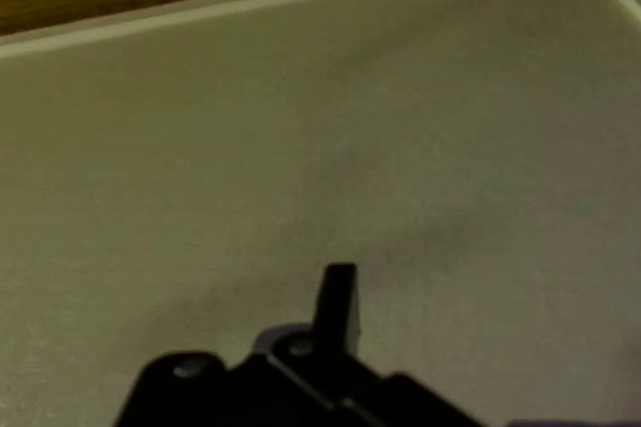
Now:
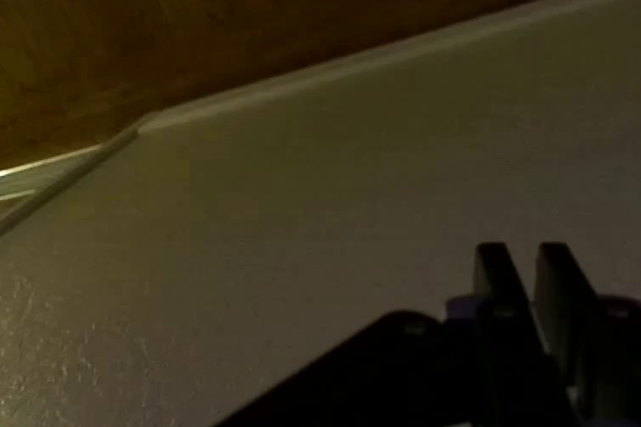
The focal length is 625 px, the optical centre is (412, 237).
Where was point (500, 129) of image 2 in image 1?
[329, 93]
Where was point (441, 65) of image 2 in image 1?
[283, 20]
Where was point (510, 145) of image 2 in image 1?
[335, 110]
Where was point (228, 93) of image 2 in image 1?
[47, 31]
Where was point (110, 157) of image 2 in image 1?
out of view
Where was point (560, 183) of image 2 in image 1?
[376, 152]
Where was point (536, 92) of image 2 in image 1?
[369, 57]
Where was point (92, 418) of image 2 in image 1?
out of view
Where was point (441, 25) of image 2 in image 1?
out of view
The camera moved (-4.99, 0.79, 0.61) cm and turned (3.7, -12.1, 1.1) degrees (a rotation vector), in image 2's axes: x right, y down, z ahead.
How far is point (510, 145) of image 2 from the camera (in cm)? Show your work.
Same point in image 1: (335, 110)
Lens distortion: small
Corrected for the turn = (335, 110) rotated by (-3.7, 12.1, -1.1) degrees = (466, 152)
Shift in x = 466 - 510 = -44 px
Pixels from centre = 466 - 412 = 54 px
Depth = (focal length * move right - pixels from centre * move ahead) / shift = (625 * (-4.99) - 54 * 0.61) / (-44) = (-3118.75 - 32.94) / (-44) = -3151.69 / (-44) = 71.6 cm
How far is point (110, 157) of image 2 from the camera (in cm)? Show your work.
Same point in image 1: out of view, so can't triangulate
Estimated depth: about 135.1 cm
